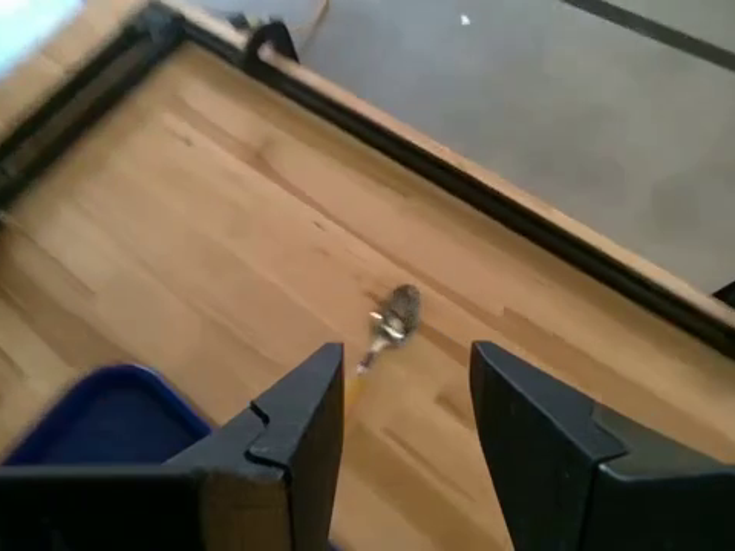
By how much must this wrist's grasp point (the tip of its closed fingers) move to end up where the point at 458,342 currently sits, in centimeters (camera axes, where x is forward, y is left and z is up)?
(35.2, -7.4, -4.3)

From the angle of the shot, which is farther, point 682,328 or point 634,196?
point 634,196

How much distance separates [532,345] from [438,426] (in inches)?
4.44

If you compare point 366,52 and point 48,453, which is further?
point 366,52

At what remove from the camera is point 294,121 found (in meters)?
0.577

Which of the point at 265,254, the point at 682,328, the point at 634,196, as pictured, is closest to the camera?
the point at 682,328

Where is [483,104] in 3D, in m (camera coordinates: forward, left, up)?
(1.592, -0.370, 0.547)

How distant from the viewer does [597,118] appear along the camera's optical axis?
1.527 m

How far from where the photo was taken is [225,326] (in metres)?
0.491

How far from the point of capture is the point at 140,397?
47.0 centimetres

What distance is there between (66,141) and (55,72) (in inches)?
4.45

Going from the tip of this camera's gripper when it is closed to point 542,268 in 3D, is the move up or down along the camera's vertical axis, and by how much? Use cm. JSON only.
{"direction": "up", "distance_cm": 2.5}

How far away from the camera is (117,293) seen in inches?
20.38

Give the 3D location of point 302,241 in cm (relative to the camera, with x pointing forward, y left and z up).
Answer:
(51.8, 6.8, 3.6)

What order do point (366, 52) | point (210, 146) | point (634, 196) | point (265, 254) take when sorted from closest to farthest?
1. point (265, 254)
2. point (210, 146)
3. point (634, 196)
4. point (366, 52)

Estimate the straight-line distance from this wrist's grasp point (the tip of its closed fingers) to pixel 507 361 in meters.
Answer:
0.023

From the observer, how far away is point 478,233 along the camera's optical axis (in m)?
0.499

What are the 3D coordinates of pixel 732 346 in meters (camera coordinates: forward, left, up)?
(0.422, -0.313, -0.061)

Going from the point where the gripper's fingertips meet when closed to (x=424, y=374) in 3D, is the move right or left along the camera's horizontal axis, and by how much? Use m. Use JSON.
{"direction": "right", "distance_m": 0.042}

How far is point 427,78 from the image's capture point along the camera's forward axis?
1657mm

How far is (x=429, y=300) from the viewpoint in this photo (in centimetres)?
47.9

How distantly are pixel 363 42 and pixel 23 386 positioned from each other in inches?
63.28

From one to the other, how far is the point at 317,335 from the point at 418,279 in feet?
0.369

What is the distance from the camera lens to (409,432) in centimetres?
43.7

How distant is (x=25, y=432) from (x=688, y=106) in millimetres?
1798

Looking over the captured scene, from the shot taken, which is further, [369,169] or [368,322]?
[369,169]

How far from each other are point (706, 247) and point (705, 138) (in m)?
0.360
